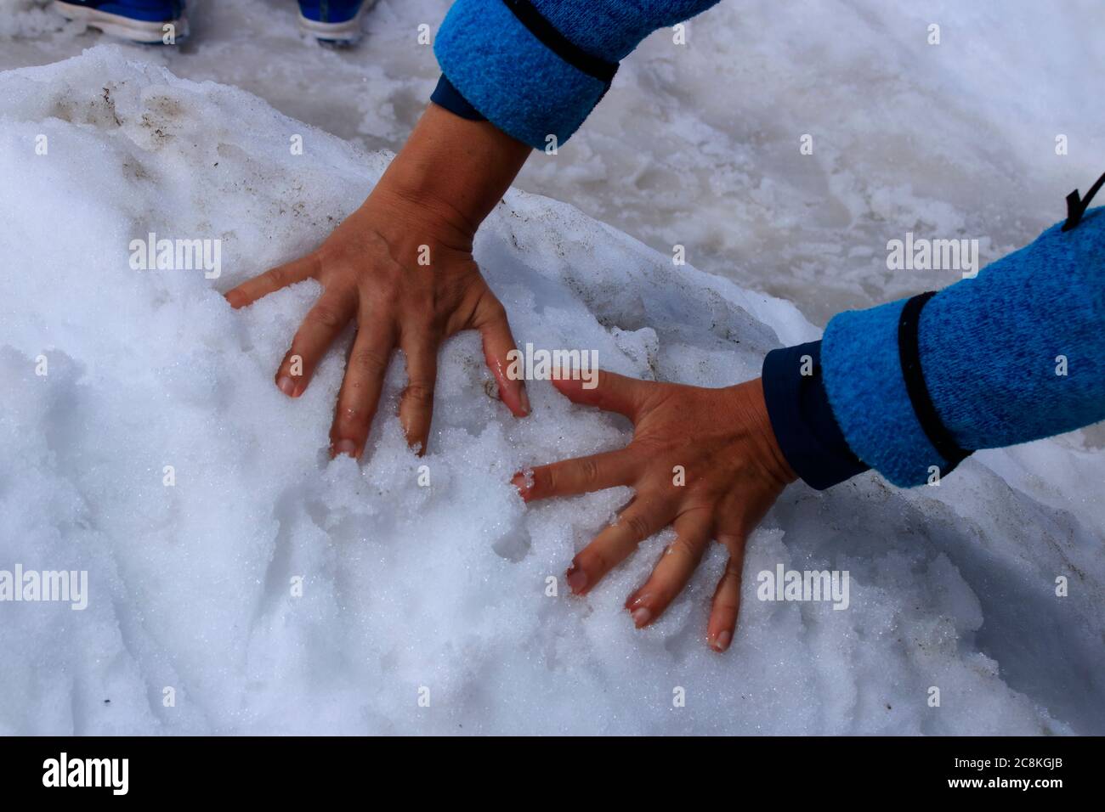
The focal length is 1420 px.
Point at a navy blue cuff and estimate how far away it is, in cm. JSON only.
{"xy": [806, 418], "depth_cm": 76.0}
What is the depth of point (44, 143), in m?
0.792
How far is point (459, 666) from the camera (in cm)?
68.7
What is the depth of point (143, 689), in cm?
65.9
